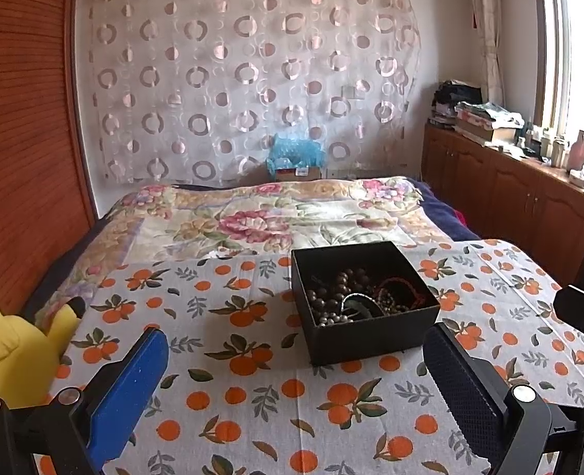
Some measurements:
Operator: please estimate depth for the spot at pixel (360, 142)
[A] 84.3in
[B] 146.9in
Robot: A
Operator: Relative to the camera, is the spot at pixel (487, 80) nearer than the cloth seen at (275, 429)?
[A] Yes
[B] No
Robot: B
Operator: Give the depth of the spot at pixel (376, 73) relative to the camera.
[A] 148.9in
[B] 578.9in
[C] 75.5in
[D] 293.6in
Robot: C
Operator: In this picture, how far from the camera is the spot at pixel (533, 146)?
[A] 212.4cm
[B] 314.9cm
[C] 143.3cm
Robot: C
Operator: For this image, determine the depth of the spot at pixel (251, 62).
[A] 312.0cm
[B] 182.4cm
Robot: B
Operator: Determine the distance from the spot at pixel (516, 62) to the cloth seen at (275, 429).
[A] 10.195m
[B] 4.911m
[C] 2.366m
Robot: C
